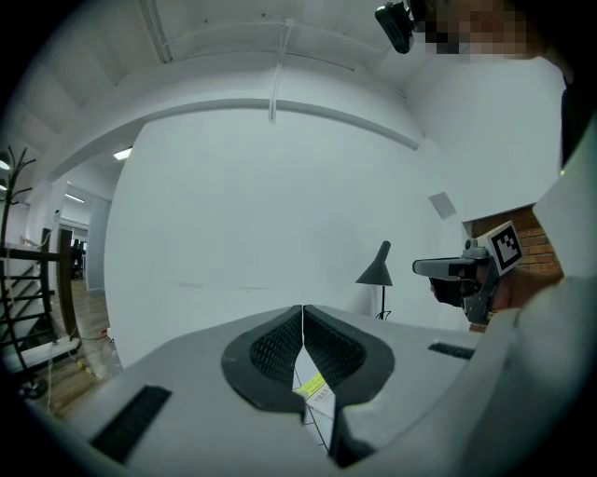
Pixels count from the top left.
Between the point at x=301, y=231 and the point at x=349, y=158, how much farther out is the latter, in mm? No need to be exact. Format: JSON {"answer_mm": 115}
Which lies at the greater depth: the point at x=272, y=207 or the point at x=309, y=126? Format: JSON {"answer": "point at x=309, y=126"}
Between the point at x=272, y=207 and the point at x=301, y=231, how far is it, in mm? No need to be exact. Format: JSON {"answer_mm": 178}
